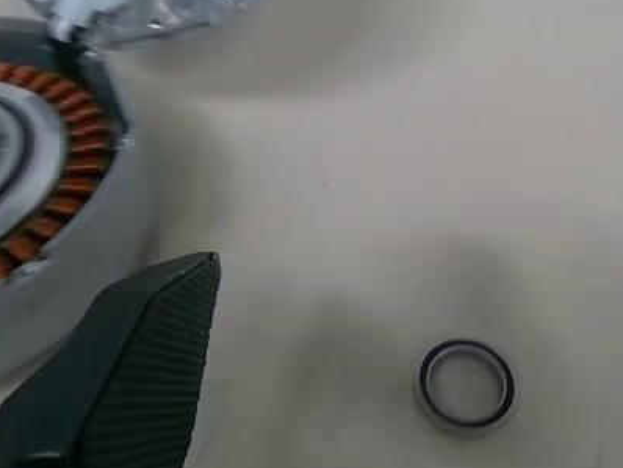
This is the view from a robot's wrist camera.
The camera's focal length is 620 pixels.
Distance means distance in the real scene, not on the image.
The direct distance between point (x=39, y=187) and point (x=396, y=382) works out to 0.084 m.
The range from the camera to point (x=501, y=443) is 0.113 m.
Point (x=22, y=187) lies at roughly 0.133 m from the camera.
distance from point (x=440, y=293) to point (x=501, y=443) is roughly 0.033 m
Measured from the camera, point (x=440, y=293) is 0.132 m away.
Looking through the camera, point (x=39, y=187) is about 0.133 m away.
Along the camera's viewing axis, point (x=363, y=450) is 0.115 m out.
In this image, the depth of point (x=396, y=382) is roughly 0.122 m.
